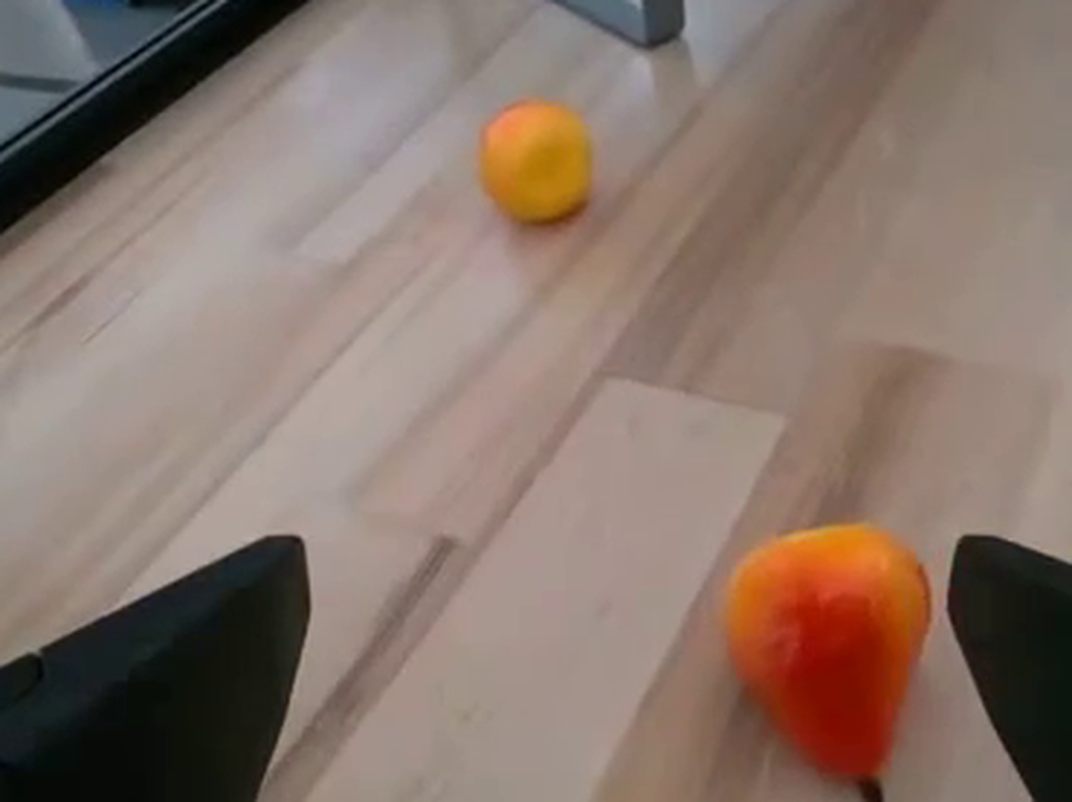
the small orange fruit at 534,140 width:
28 millimeters
